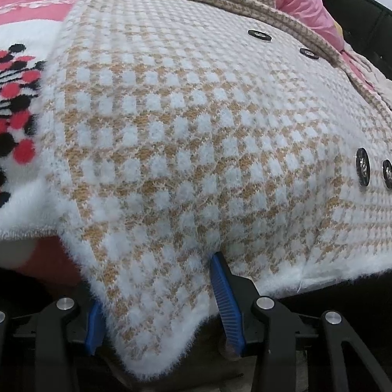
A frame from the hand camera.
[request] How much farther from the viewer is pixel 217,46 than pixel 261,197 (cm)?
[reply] 4 cm farther.
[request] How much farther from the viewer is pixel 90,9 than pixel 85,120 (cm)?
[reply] 5 cm farther.
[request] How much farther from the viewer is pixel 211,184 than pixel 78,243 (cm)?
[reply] 3 cm farther.
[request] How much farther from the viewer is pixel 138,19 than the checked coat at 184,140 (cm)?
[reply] 5 cm farther.
